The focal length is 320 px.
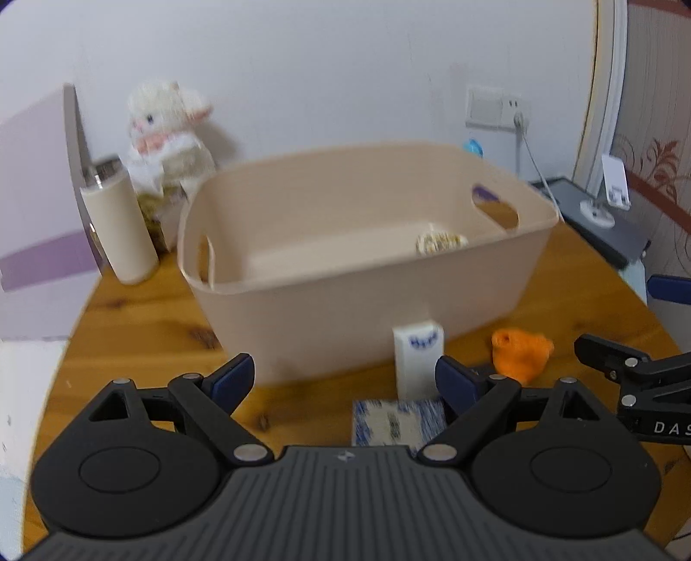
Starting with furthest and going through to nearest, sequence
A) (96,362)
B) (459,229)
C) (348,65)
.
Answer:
(348,65)
(459,229)
(96,362)

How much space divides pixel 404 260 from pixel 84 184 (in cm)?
35.2

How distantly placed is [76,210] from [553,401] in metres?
0.70

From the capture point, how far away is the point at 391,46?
46.9cm

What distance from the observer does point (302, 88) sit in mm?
502

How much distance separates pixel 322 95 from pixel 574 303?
20.65 inches

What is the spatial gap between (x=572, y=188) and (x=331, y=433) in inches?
31.84

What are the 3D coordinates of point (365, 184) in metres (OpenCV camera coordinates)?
(0.023, -0.114, 0.364)

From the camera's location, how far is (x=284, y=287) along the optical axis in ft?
0.54

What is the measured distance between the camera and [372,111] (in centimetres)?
55.3

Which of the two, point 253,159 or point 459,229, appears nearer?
point 459,229

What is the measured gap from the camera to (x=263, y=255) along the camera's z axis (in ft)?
1.22

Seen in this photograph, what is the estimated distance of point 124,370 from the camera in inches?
9.95

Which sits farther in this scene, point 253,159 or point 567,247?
point 253,159

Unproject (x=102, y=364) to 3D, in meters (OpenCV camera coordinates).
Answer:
(-0.252, 0.086, 0.255)

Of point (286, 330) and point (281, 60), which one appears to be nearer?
point (286, 330)

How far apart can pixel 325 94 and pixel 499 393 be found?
1.899ft

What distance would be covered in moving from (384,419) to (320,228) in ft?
0.80

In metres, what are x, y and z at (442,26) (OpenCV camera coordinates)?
(0.184, -0.487, 0.446)

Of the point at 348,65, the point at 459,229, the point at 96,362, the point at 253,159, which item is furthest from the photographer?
the point at 253,159

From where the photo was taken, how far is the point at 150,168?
0.37 meters

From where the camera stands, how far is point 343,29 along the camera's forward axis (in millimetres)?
437

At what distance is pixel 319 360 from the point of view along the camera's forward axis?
0.23 meters
